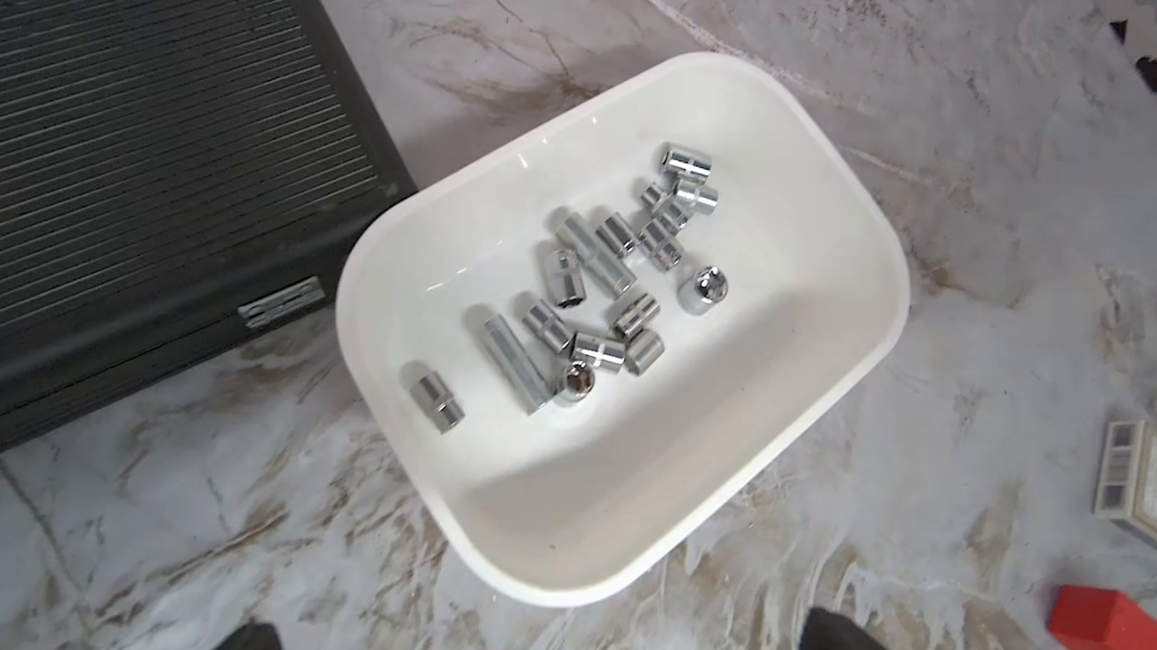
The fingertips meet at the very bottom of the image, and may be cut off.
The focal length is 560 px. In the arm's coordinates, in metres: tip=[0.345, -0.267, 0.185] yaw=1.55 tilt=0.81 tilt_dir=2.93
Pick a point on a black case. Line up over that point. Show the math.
Black case: at (79, 169)
Where the gripper would land: (483, 588)
Offset right in the picture ≈ -0.156 m
Offset up in the picture ≈ 0.139 m
Picture right, in the arm's axes = (cos(yaw), sin(yaw)) = (cos(1.55), sin(1.55)) = (0.021, 1.000)
Picture up, in the arm's axes = (-sin(yaw), cos(yaw)) = (-1.000, 0.021)
Move = offset right × picture right + offset up × picture up = -0.156 × (0.021, 1.000) + 0.139 × (-1.000, 0.021) = (-0.142, -0.153) m
Goal = tip + move = (0.345, -0.267) + (-0.142, -0.153) = (0.203, -0.420) m
Distance to move = √((-0.142)² + (-0.153)²) = 0.209 m
Lined up before moving (within 0.02 m)? 0.209 ≥ 0.02, so no
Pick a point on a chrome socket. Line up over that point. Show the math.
Chrome socket: at (704, 290)
Where the gripper would land: (483, 588)
Offset right in the picture ≈ 0.118 m
Offset up in the picture ≈ 0.131 m
Picture right, in the arm's axes = (cos(yaw), sin(yaw)) = (cos(1.55), sin(1.55)) = (0.021, 1.000)
Picture up, in the arm's axes = (-sin(yaw), cos(yaw)) = (-1.000, 0.021)
Move = offset right × picture right + offset up × picture up = 0.118 × (0.021, 1.000) + 0.131 × (-1.000, 0.021) = (-0.129, 0.121) m
Goal = tip + move = (0.345, -0.267) + (-0.129, 0.121) = (0.216, -0.146) m
Distance to move = √((-0.129)² + 0.121²) = 0.177 m
Lined up before moving (within 0.02 m)? 0.177 ≥ 0.02, so no
